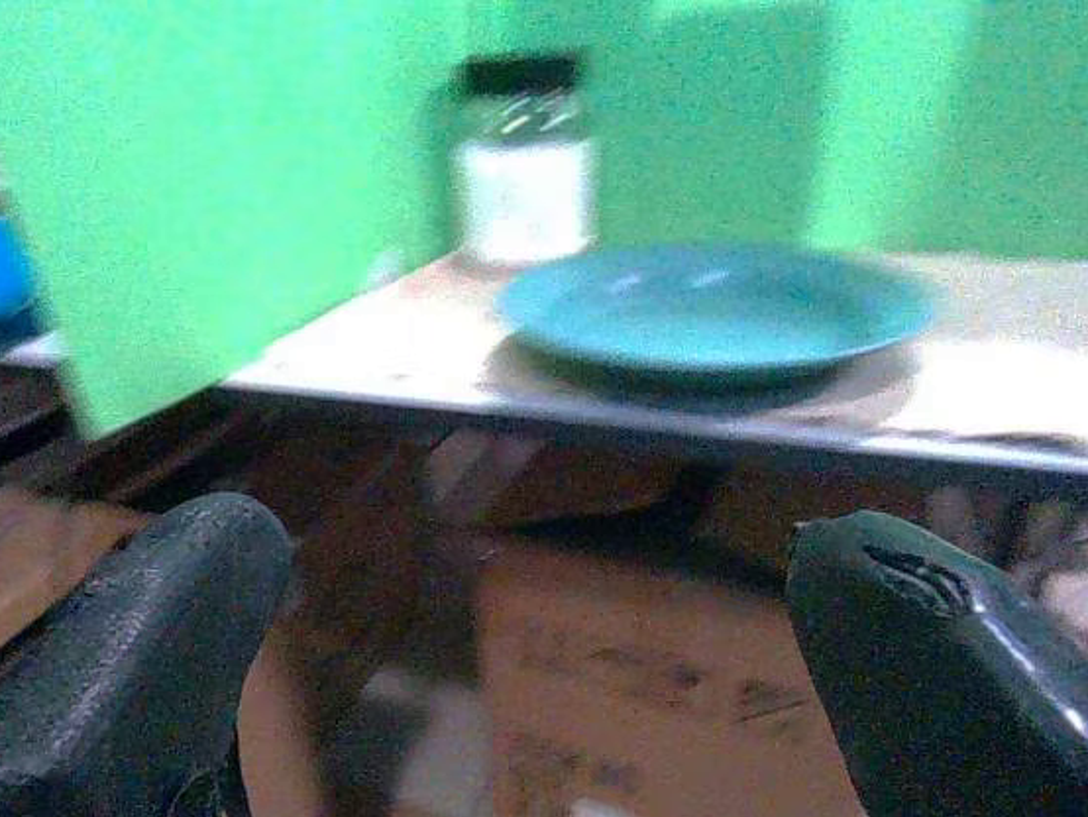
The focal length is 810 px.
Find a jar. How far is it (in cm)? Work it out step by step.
Position in the image: (525, 148)
Endpoints: (454, 162), (591, 159)
Size in pixels = sqrt((591 - 454)^2 + (162 - 159)^2) = 137 px
Real size: about 10.5 cm
Distance = focal length * real size / size in pixels = 810 * 10.5 / 137 = 62.1 cm
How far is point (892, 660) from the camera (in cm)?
7.7
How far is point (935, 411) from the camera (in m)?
0.392
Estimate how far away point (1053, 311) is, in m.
0.487
